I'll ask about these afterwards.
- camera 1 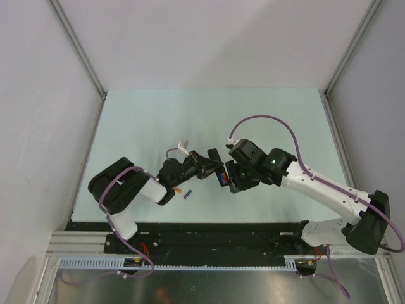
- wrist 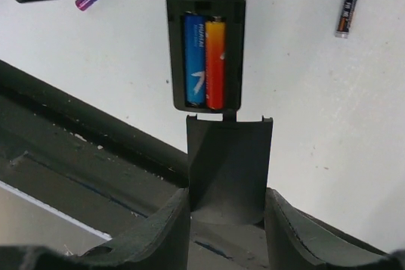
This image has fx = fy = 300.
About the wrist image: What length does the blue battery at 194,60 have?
Approx. 4.3 centimetres.
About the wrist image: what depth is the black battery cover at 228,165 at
Approx. 13.5 centimetres.
